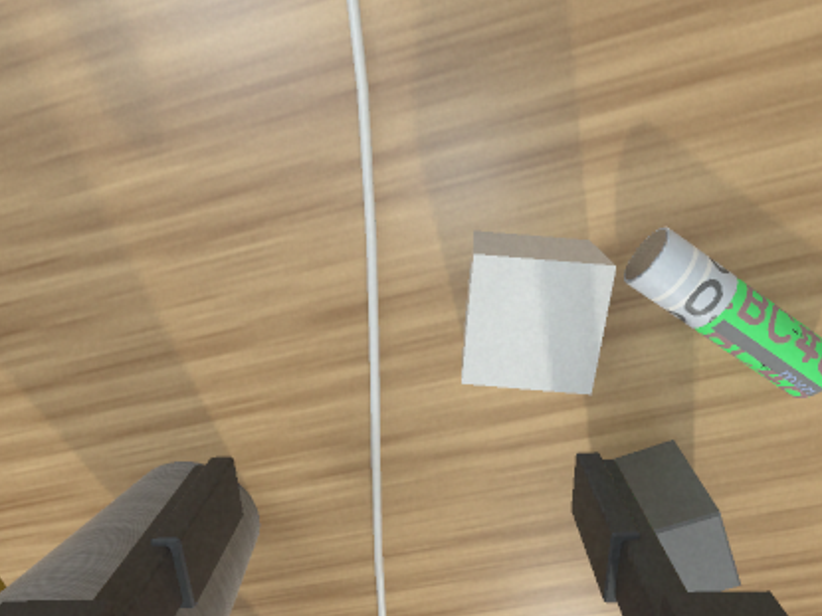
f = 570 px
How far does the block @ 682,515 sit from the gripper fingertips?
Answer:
Around 0.078 meters.
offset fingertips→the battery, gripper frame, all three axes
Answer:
0.089 meters to the right; 0.040 meters up; 0.023 meters forward.
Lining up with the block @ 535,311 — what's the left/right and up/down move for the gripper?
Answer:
0.033 meters to the right; 0.044 meters up.
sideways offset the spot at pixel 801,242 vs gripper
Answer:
0.114 meters to the right.
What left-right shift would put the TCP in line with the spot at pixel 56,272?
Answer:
0.112 meters to the left.
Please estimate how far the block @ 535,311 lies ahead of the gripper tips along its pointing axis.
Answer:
Around 0.009 meters.
